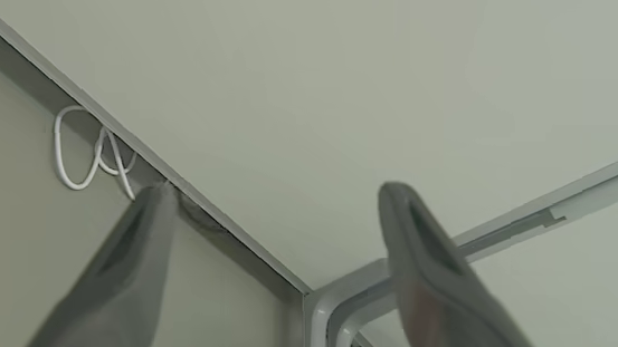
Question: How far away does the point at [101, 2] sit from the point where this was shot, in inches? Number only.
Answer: 26.0

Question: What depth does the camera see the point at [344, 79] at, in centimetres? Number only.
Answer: 72.3

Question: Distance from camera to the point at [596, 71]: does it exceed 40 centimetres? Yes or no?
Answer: yes

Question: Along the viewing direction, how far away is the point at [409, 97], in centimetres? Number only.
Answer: 73.7

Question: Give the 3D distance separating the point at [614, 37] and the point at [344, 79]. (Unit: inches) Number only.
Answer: 13.4

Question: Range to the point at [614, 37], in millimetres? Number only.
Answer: 679

